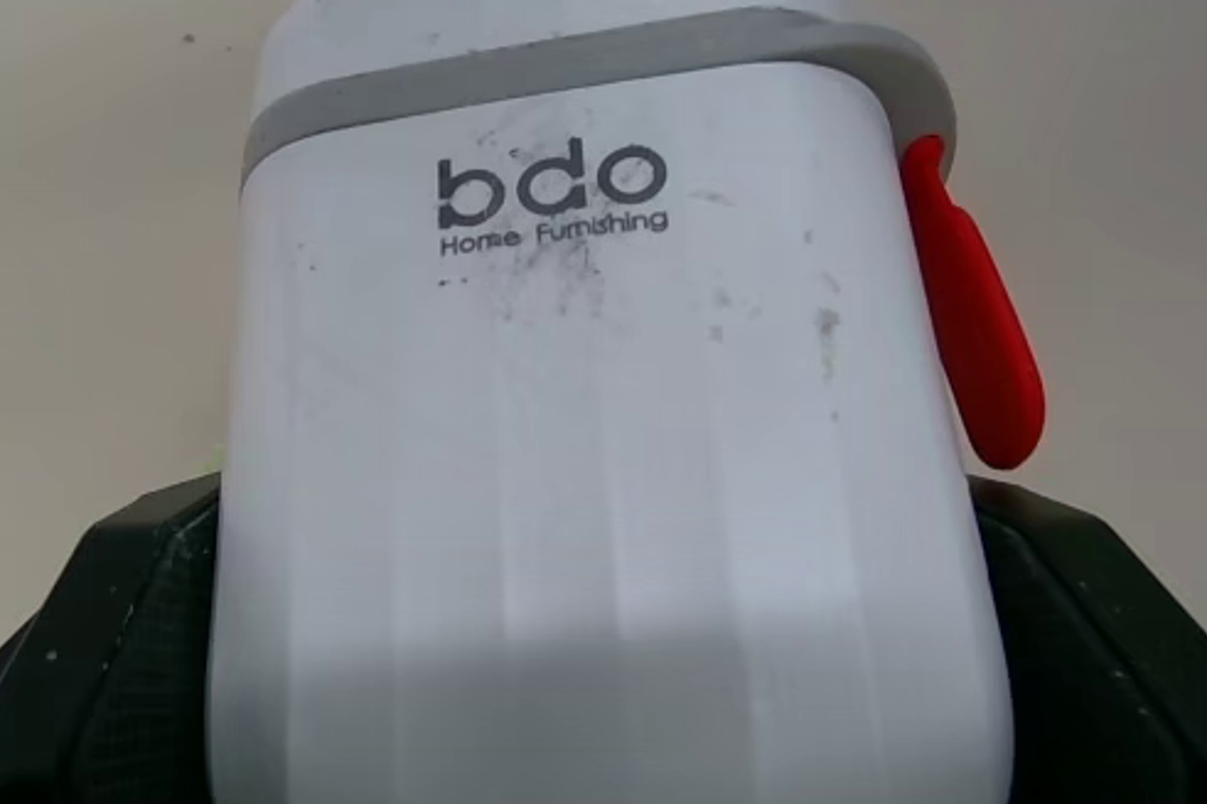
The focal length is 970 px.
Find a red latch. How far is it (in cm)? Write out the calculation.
Location: (972, 311)
Edges: (917, 143), (1022, 460)
Span in the image = sqrt((1022 - 917)^2 + (460 - 143)^2) = 334 px
True span: about 3.1 cm
Distance from the camera = focal length * true span / span in the image = 970 * 3.1 / 334 = 9.0 cm
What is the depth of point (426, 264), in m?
0.078
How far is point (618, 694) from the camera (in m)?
0.063
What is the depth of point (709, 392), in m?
0.069
